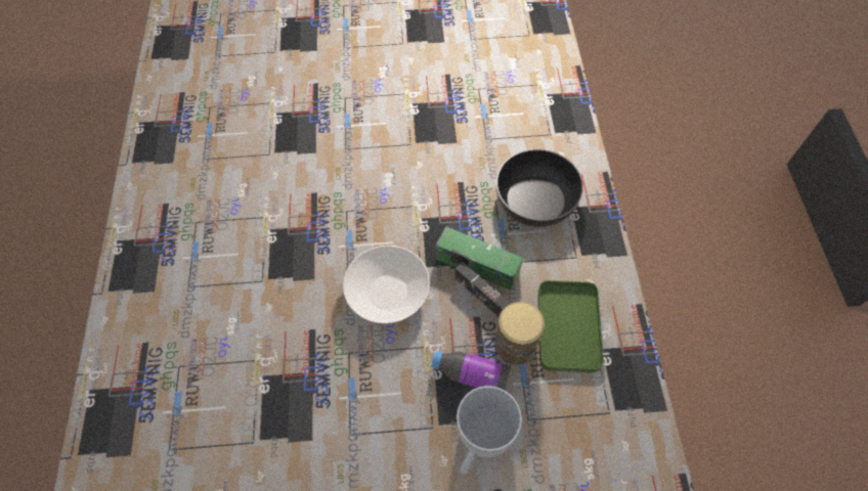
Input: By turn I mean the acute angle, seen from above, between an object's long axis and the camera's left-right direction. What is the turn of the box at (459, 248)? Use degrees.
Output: approx. 26°
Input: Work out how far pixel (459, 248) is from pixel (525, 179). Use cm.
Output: approx. 23.8 cm
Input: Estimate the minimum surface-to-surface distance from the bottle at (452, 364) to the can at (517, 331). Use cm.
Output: approx. 1.2 cm
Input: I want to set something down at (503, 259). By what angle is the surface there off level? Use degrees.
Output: approx. 0°
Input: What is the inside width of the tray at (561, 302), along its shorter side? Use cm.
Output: approx. 10.4 cm
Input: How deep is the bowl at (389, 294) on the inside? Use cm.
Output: approx. 4.1 cm
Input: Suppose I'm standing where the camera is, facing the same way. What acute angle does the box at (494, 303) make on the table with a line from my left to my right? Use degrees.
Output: approx. 45°
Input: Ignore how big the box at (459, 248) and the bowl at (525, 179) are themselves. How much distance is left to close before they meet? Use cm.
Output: approx. 7.7 cm
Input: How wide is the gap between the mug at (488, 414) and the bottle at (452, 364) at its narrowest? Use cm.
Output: approx. 1.7 cm
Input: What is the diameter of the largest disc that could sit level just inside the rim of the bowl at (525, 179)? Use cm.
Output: approx. 16.2 cm
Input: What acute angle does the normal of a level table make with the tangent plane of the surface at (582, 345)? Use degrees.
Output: approx. 90°
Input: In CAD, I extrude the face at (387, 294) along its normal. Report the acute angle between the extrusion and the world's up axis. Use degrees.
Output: approx. 0°
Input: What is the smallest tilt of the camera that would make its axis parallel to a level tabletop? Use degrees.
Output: approx. 61°
